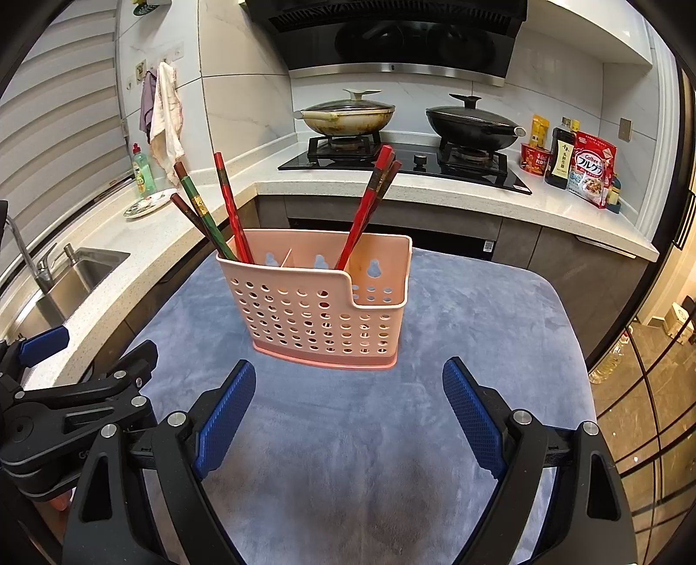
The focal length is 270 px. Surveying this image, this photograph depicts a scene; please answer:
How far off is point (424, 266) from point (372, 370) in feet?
0.744

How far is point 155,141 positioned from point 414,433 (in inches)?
38.28

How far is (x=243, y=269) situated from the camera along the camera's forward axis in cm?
23.4

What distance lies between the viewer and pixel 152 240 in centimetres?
47.1

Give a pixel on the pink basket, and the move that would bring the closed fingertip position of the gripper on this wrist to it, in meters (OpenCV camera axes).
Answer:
[319,300], offset (-0.028, -0.029, 0.112)

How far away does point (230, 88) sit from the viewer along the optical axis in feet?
2.026

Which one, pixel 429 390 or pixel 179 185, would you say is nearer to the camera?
pixel 429 390

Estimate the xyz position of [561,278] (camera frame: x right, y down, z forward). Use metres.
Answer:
(0.637, -0.040, 0.626)

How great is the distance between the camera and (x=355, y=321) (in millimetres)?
257

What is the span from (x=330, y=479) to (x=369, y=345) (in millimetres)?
147

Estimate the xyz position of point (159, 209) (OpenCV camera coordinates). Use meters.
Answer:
(-0.560, -0.243, 0.622)

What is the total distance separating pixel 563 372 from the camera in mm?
274

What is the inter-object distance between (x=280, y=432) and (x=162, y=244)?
44.8 centimetres

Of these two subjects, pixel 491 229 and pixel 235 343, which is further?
pixel 491 229

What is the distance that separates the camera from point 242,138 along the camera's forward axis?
0.762 m

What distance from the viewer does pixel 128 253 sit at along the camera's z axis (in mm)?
443

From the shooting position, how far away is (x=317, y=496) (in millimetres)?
200

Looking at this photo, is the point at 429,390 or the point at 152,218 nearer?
the point at 429,390
